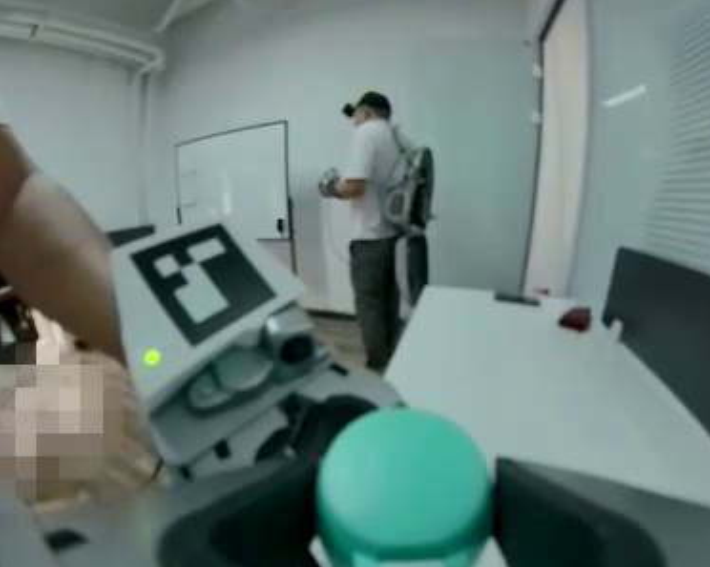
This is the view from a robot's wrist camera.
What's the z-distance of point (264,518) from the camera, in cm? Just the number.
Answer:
5.9
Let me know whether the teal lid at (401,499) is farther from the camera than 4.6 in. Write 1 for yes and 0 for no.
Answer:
0
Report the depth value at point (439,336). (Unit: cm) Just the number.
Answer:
69.1
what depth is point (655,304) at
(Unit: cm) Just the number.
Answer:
44.0
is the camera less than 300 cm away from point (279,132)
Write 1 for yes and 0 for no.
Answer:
1
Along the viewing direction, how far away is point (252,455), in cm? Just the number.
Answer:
10.9
